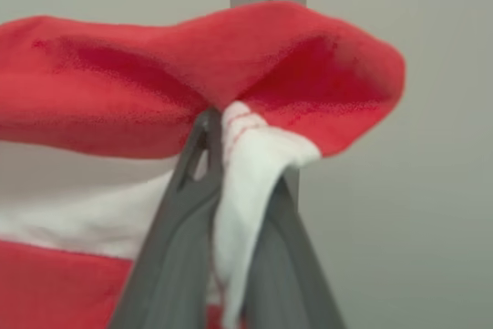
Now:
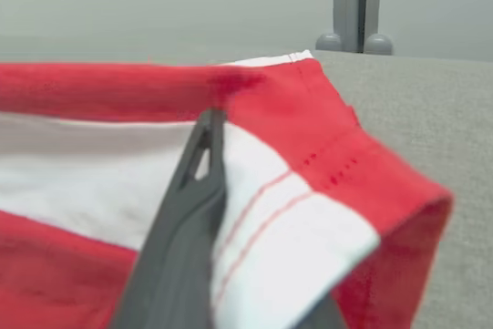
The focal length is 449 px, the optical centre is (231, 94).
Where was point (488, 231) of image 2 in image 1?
out of view
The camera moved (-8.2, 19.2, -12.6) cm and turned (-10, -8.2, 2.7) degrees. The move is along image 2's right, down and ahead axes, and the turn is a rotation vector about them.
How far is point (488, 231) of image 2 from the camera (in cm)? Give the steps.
Same point in image 1: out of view, so can't triangulate
Depth by eye ≈ 20.5 cm
